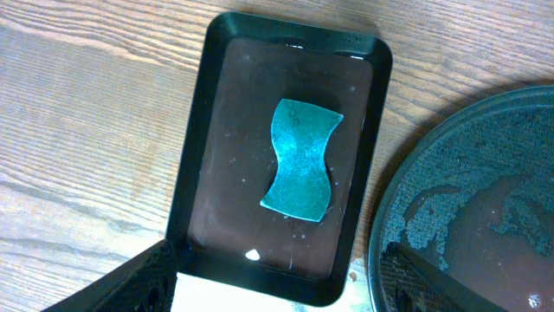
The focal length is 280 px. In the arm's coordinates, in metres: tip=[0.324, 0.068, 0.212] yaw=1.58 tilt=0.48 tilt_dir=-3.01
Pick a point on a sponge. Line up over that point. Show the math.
Sponge: at (300, 160)
Going straight down, the gripper lands at: (289, 193)
Gap right in the picture ≈ 0.011 m
Gap up in the picture ≈ 0.034 m
Picture right, in the arm's axes = (cos(yaw), sin(yaw)) = (cos(1.58), sin(1.58)) = (-0.009, 1.000)
Picture up, in the arm's axes = (-sin(yaw), cos(yaw)) = (-1.000, -0.009)
Move = gap right × picture right + gap up × picture up = 0.011 × (-0.009, 1.000) + 0.034 × (-1.000, -0.009) = (-0.034, 0.011) m
Target = tip + move = (0.324, 0.068) + (-0.034, 0.011) = (0.290, 0.079) m
Distance to move = √((-0.034)² + 0.011²) = 0.036 m
Lined up before moving (within 0.02 m)? 0.036 ≥ 0.02, so no
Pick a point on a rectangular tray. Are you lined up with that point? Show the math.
Rectangular tray: at (195, 139)
Going straight down, the gripper lands at: (289, 193)
Gap right in the picture ≈ -0.104 m
Gap up in the picture ≈ 0.056 m
Picture right, in the arm's axes = (cos(yaw), sin(yaw)) = (cos(1.58), sin(1.58)) = (-0.009, 1.000)
Picture up, in the arm's axes = (-sin(yaw), cos(yaw)) = (-1.000, -0.009)
Move = gap right × picture right + gap up × picture up = -0.104 × (-0.009, 1.000) + 0.056 × (-1.000, -0.009) = (-0.055, -0.105) m
Target = tip + move = (0.324, 0.068) + (-0.055, -0.105) = (0.269, -0.037) m
Distance to move = √((-0.055)² + (-0.105)²) = 0.119 m
Lined up (within 0.02 m)? 0.119 ≥ 0.02, so no
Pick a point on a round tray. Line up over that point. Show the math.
Round tray: at (485, 199)
Going straight down, the gripper lands at: (289, 193)
Gap right in the picture ≈ 0.209 m
Gap up in the picture ≈ -0.005 m
Picture right, in the arm's axes = (cos(yaw), sin(yaw)) = (cos(1.58), sin(1.58)) = (-0.009, 1.000)
Picture up, in the arm's axes = (-sin(yaw), cos(yaw)) = (-1.000, -0.009)
Move = gap right × picture right + gap up × picture up = 0.209 × (-0.009, 1.000) + (-0.005) × (-1.000, -0.009) = (0.003, 0.209) m
Target = tip + move = (0.324, 0.068) + (0.003, 0.209) = (0.327, 0.277) m
Distance to move = √(0.003² + 0.209²) = 0.209 m
Lined up before moving (within 0.02 m)? 0.209 ≥ 0.02, so no
